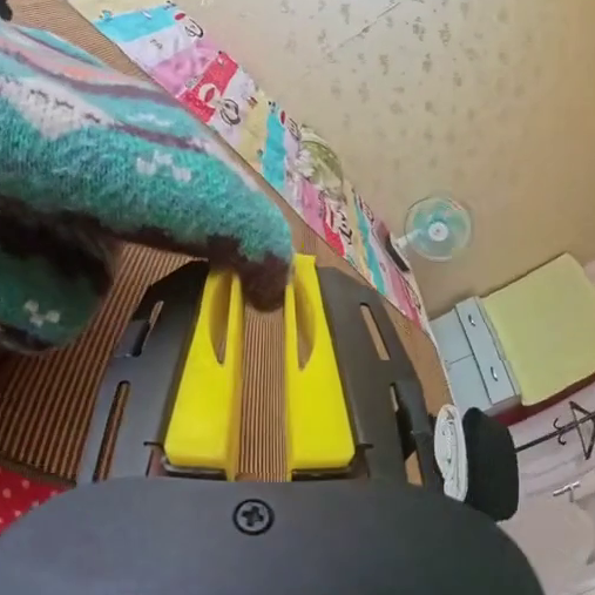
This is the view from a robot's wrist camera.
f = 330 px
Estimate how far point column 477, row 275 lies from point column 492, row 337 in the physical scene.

~0.56 m

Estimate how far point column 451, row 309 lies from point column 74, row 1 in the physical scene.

~3.43 m

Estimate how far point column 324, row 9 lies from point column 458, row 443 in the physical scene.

~2.04 m

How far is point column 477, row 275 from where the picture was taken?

~2.74 m

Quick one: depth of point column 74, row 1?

~0.59 m

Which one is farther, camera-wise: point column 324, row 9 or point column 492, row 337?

point column 492, row 337

